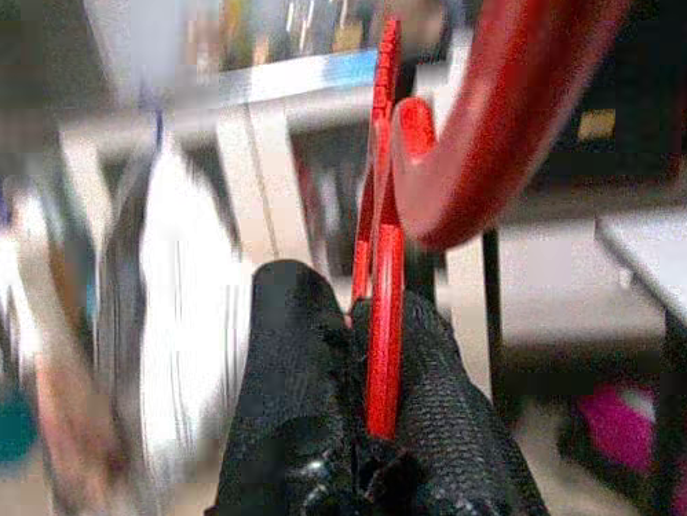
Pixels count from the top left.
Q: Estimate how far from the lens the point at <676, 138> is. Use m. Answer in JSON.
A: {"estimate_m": 0.896}
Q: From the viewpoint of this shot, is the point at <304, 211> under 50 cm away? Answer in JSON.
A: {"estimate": false}
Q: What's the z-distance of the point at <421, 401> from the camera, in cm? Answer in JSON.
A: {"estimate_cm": 6.8}
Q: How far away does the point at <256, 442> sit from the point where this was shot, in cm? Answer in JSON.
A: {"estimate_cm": 6.0}
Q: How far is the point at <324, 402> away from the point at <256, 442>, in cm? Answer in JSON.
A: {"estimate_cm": 0.9}
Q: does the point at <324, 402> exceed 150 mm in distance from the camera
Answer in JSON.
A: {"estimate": false}
